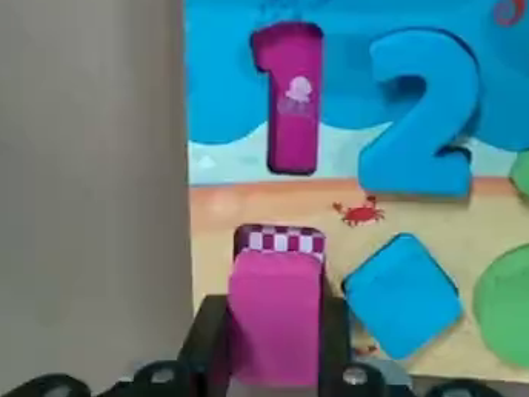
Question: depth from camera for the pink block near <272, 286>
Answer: 13.6 cm

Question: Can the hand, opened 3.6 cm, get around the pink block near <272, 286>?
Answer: yes

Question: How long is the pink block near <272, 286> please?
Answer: 3.1 cm

